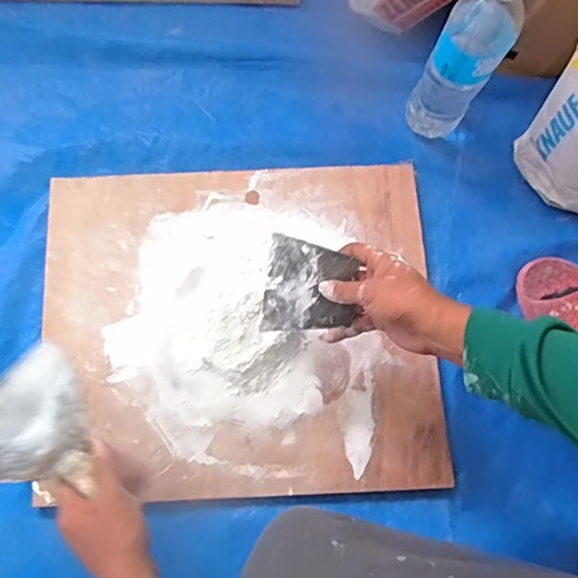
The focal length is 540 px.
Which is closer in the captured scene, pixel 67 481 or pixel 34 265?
pixel 67 481

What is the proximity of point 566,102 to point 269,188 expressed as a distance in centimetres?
37.9

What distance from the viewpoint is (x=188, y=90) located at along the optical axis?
776 millimetres

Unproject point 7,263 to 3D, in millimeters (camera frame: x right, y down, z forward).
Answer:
(-379, -35, 696)

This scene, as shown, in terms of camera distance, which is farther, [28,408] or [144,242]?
[144,242]

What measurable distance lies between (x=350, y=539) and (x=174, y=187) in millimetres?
487

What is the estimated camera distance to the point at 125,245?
0.699 metres

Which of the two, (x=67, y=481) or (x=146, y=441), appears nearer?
(x=67, y=481)

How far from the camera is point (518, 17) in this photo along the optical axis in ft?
1.984

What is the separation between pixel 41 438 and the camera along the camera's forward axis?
50.3cm

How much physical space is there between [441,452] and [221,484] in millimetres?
269

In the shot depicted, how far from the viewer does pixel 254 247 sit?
27.92 inches

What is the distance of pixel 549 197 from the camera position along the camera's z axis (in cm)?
75.3

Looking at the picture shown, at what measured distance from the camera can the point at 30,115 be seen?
0.744 metres

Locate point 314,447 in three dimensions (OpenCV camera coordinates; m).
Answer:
(0.029, 0.192, 0.656)

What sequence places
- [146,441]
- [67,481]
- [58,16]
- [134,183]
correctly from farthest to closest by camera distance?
1. [58,16]
2. [134,183]
3. [146,441]
4. [67,481]

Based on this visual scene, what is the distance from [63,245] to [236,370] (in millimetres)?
287

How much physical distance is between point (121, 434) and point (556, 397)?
0.472 m

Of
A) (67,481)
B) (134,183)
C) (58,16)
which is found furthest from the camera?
(58,16)

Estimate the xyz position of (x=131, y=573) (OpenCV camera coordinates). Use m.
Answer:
(-0.136, 0.245, 0.456)

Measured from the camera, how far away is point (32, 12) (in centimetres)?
78.9

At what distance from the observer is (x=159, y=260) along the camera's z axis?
69.7 cm

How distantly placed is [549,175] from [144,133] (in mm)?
553
